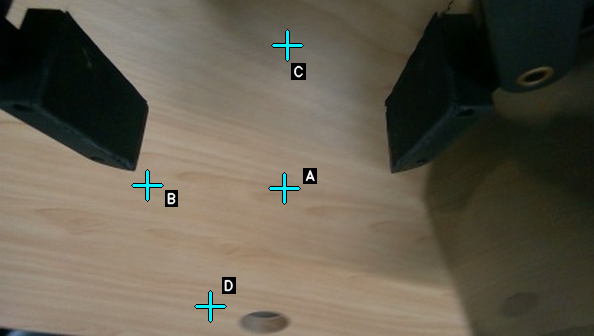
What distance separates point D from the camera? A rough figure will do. 28 cm
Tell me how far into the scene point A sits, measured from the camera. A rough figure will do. 19 cm
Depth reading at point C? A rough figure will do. 14 cm
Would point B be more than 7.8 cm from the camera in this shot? yep
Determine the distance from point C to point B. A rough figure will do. 12 cm
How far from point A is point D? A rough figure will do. 16 cm
